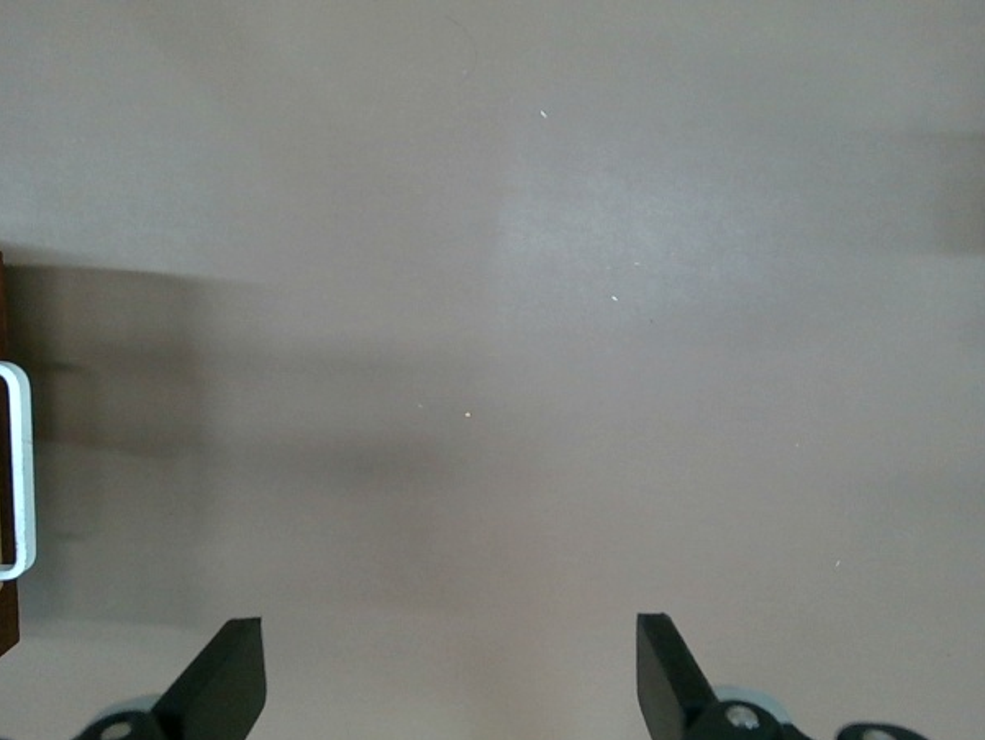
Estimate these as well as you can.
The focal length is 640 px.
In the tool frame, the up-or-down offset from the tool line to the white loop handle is 16mm up.
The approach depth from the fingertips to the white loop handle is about 303mm.
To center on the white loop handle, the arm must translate left.
